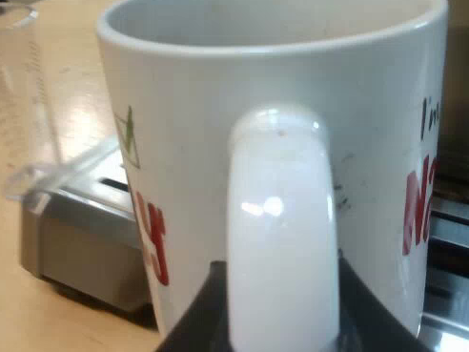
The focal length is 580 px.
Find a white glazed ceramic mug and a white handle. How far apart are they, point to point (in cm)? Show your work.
White glazed ceramic mug: at (304, 54), depth: about 10.8 cm
White handle: at (282, 281), depth: about 8.3 cm
Offset across the image: about 3.8 cm
Depth offset = 10.8 - 8.3 = 2.5 cm
Total distance = sqrt(offset across the image^2 + depth offset^2) = sqrt(3.8^2 + 2.5^2) = 4.5 cm
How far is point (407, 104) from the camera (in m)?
0.13
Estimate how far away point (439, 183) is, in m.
0.29
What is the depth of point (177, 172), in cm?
12.5
